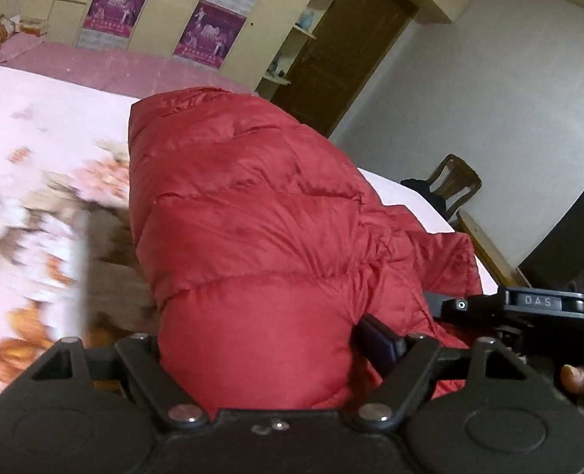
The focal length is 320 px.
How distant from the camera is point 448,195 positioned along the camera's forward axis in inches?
85.40

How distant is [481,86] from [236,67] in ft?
6.20

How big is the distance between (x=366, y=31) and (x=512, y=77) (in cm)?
145.8

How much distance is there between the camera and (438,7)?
2.15 m

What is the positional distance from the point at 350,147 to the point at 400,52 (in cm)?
116.5

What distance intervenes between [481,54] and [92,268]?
9.540 ft

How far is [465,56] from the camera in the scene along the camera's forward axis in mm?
2146

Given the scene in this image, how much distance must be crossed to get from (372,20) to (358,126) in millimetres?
1138

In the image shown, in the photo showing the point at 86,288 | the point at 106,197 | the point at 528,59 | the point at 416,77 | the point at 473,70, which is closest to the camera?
the point at 86,288

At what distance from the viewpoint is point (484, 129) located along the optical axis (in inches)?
78.51

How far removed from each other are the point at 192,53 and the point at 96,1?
865mm

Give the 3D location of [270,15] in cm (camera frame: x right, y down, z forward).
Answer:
(-14.9, -161.2, 196.8)

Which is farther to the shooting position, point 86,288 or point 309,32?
point 309,32

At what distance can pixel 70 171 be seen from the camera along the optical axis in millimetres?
288

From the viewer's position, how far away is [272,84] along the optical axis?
275.2cm

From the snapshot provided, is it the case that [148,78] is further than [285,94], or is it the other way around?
[285,94]

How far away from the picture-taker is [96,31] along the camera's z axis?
1630 mm

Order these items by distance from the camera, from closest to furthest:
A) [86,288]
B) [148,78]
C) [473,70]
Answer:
1. [86,288]
2. [148,78]
3. [473,70]

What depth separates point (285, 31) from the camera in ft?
6.85

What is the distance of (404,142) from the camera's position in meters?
2.65

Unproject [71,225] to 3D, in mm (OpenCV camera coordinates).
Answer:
(-197, -12, 244)

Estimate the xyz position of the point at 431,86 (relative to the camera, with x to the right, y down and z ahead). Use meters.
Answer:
(1.214, -1.319, 2.441)

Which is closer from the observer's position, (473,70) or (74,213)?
(74,213)
